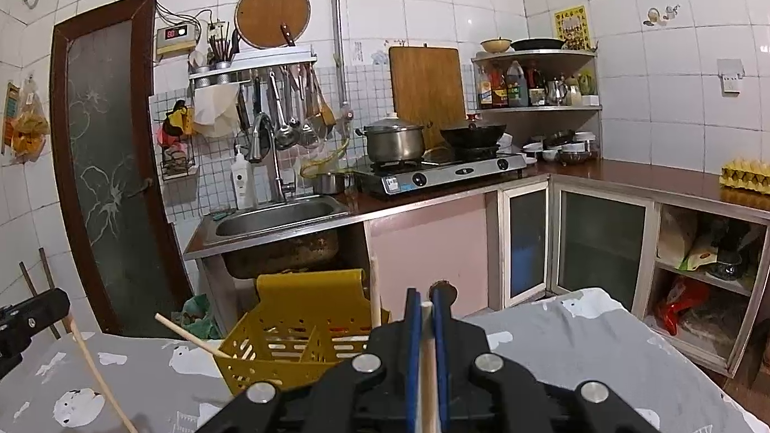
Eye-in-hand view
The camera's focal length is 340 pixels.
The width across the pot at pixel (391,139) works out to 22.6 cm.
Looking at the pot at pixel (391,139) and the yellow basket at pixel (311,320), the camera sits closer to the yellow basket.
